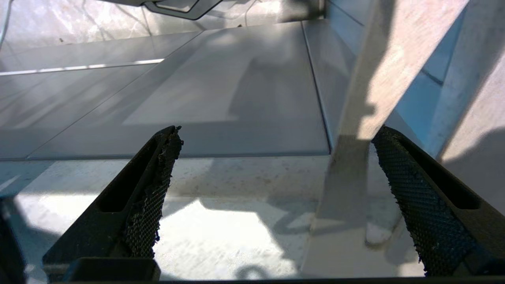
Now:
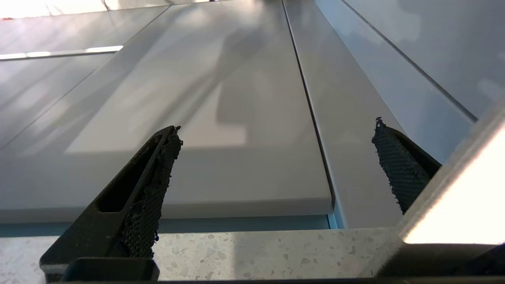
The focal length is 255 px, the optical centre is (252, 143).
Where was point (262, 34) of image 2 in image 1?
[281, 49]
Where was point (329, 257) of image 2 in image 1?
[319, 171]
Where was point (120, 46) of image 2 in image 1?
[162, 59]
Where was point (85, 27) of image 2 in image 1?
[132, 47]
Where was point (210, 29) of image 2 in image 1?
[236, 47]
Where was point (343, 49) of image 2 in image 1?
[350, 58]
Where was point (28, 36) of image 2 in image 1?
[87, 55]
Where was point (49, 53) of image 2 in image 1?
[104, 65]
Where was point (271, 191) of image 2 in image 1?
[281, 147]
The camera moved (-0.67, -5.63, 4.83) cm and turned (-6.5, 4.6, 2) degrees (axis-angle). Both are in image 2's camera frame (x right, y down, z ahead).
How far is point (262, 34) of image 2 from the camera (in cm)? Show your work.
Same point in image 1: (281, 49)
Lens distortion: small
With the camera's turn undone = (281, 49) rotated by (6.5, -4.6, -2) degrees = (257, 15)
Disparity in y = 15 − 34 = -19 px
Pixels from centre = 15 − 143 = -128 px
Depth = (focal length × move down − pixels from centre × move ahead) / disparity = (255 × (-5.63) − (-128) × 4.83) / (-19) = (-1435.65 − (-618.24)) / (-19) = -817.41 / (-19) = 43.0 cm
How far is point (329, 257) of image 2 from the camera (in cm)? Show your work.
Same point in image 1: (319, 171)
Lens distortion: small
With the camera's turn undone = (319, 171) rotated by (6.5, -4.6, -2) degrees = (298, 140)
Disparity in y = 140 − 257 = -117 px
Pixels from centre = 140 − 143 = -3 px
Depth = (focal length × move down − pixels from centre × move ahead) / disparity = (255 × (-5.63) − (-3) × 4.83) / (-117) = (-1435.65 − (-14.49)) / (-117) = -1421.16 / (-117) = 12.1 cm
